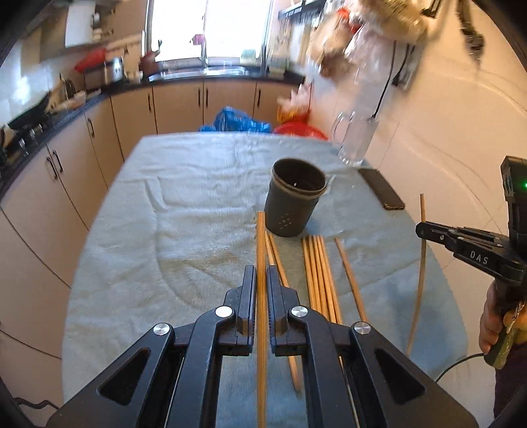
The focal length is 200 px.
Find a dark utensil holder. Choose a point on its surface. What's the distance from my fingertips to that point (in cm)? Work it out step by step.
Where the fingertips would meet: at (261, 272), depth ≈ 13.1 cm
Dark utensil holder: at (295, 200), depth ≈ 26.8 cm
Ahead = object depth − fingertip depth = 26.8 − 13.1 = 13.7 cm
Right of the fingertips ≈ 4.5 cm
Down from the fingertips ≈ -6.0 cm
Total distance = √(ahead² + right² + down²) = √(13.7² + 4.5² + (-6.0)²) = 15.6 cm
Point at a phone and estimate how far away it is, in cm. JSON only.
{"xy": [382, 192], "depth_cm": 45.3}
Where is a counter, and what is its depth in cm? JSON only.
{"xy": [198, 230], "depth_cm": 30.9}
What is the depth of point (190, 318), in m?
0.215
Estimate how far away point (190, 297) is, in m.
0.234
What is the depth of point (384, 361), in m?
0.046
